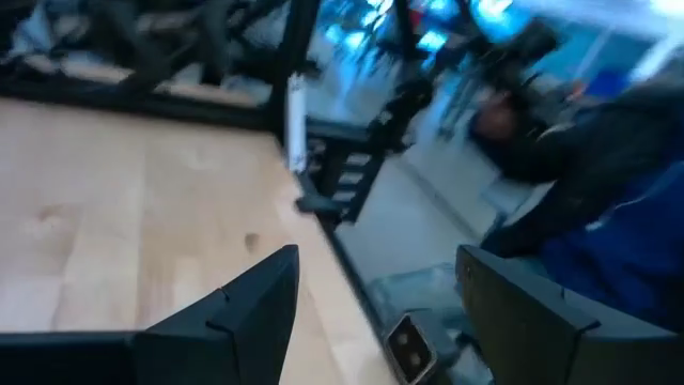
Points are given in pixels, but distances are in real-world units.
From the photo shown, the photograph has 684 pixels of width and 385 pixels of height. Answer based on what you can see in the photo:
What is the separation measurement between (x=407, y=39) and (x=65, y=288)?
59.0cm

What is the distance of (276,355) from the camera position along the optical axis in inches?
3.28

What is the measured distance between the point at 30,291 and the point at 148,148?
0.228m

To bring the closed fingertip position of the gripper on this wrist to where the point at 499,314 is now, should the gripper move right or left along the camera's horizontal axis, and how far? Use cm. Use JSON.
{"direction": "right", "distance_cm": 2.7}

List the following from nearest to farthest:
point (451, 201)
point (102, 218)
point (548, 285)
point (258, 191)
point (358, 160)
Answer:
1. point (548, 285)
2. point (102, 218)
3. point (258, 191)
4. point (358, 160)
5. point (451, 201)

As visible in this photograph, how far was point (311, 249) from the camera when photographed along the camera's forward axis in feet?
1.220

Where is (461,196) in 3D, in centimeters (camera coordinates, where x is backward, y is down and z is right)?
(-282.4, 0.2, 94.9)

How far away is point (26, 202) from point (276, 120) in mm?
344

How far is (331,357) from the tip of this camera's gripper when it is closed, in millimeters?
198

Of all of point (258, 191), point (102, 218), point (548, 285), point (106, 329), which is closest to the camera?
point (548, 285)

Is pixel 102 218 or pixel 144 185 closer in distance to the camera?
pixel 102 218

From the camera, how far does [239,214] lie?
382mm

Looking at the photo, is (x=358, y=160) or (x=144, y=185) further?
(x=358, y=160)

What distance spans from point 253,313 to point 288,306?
25 millimetres

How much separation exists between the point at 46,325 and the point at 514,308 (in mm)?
282

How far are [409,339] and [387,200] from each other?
2.134m

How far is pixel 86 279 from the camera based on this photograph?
0.848 feet

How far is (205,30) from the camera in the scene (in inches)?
13.49

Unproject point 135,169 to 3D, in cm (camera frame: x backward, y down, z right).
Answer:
(-38.5, -3.0, -23.5)

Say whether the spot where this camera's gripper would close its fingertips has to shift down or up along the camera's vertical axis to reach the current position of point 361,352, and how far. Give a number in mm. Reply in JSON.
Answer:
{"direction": "down", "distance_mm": 111}

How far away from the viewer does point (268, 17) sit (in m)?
0.521

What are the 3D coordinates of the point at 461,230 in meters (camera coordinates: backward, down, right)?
(-2.363, 0.235, 0.794)

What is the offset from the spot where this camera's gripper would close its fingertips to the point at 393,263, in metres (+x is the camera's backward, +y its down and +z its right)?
(-1.695, 0.333, 0.244)

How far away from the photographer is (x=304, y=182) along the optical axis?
1.586 ft

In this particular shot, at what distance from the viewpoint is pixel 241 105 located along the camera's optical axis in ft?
1.931

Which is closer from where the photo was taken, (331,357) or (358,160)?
(331,357)

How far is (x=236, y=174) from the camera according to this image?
1.458 ft
